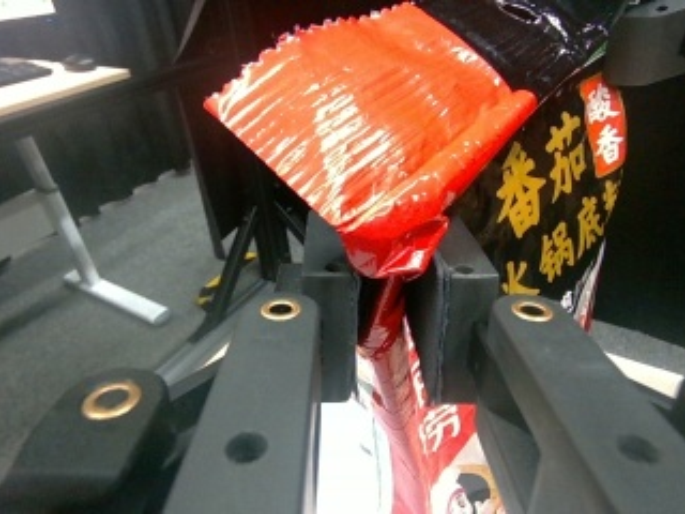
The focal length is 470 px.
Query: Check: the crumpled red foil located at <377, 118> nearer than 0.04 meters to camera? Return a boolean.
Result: false
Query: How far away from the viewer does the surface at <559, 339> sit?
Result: about 0.067 meters
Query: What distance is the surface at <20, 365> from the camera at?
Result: about 1.365 meters
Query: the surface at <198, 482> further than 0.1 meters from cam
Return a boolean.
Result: false
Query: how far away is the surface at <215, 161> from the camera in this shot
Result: about 1.268 meters
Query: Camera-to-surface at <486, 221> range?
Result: about 0.116 meters
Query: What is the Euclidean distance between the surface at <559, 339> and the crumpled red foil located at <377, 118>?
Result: about 0.042 meters
